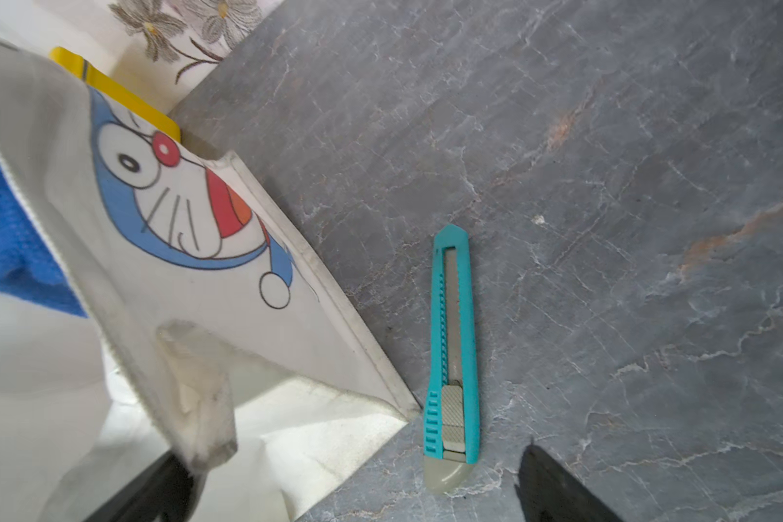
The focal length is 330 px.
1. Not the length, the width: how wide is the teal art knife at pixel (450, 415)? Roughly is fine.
3 cm
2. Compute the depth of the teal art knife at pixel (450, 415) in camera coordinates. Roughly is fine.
20 cm
